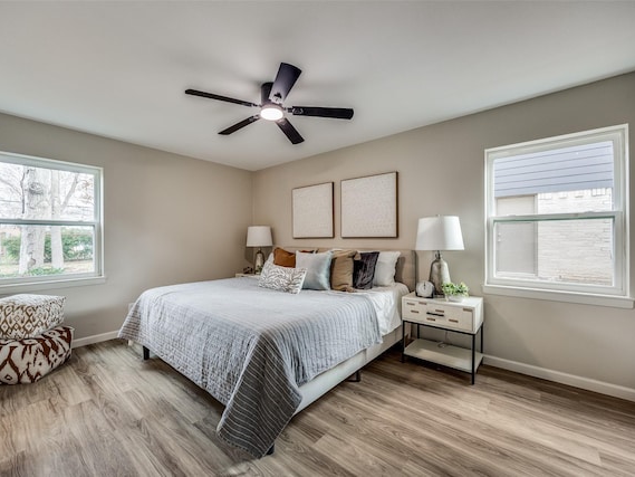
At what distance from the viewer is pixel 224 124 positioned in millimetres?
2960

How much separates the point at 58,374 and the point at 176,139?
2661 mm

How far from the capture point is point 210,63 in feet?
6.26

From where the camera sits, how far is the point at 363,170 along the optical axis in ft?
11.9

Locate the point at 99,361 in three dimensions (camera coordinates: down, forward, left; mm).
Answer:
(1207, 2649, 2145)

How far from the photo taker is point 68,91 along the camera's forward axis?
86.8 inches

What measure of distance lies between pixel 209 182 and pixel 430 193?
3.13 meters

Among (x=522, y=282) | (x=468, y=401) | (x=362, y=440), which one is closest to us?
(x=362, y=440)

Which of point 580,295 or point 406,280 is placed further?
point 406,280

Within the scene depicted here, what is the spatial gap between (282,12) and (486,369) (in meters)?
3.22

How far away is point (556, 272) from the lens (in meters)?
2.57

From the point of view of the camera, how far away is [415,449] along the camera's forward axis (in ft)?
5.49

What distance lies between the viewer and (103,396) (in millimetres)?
2078

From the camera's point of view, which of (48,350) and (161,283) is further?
(161,283)

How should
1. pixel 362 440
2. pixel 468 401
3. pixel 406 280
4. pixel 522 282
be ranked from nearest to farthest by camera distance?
pixel 362 440 < pixel 468 401 < pixel 522 282 < pixel 406 280

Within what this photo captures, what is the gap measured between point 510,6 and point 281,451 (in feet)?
8.98

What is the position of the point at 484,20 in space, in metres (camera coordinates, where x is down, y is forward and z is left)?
(-1.23, 1.65, -0.94)

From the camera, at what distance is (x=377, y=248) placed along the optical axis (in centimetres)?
354

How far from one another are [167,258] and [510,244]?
13.2 ft

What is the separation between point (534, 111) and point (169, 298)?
3.59 metres

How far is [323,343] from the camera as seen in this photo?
1964 mm

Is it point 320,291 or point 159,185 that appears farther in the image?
point 159,185

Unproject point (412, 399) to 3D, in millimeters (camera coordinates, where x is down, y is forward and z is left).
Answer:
(1223, 2196, -712)
